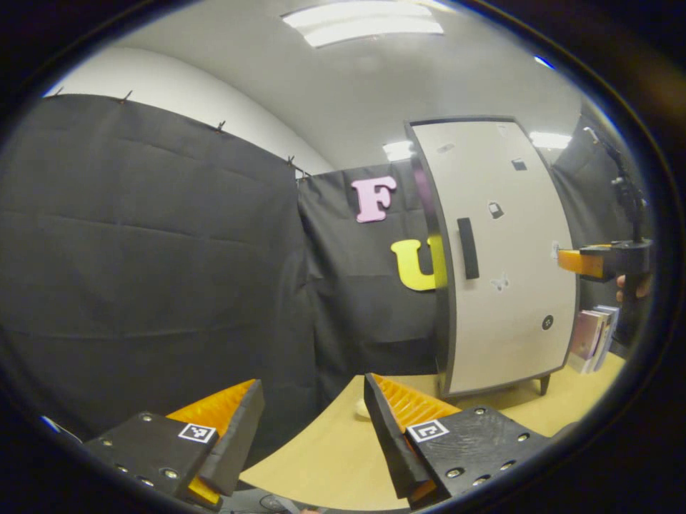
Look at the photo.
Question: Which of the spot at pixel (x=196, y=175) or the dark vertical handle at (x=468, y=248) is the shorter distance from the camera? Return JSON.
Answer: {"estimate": "dark vertical handle at (x=468, y=248)"}

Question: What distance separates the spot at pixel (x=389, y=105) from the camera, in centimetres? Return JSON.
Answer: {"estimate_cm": 200}

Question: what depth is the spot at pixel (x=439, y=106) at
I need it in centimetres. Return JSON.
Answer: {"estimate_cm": 190}

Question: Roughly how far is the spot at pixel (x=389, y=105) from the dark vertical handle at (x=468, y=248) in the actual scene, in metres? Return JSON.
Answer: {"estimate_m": 2.47}

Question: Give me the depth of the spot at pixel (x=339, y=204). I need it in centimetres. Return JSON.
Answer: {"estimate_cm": 144}

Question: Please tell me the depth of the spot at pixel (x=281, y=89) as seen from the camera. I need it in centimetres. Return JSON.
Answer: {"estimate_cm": 160}

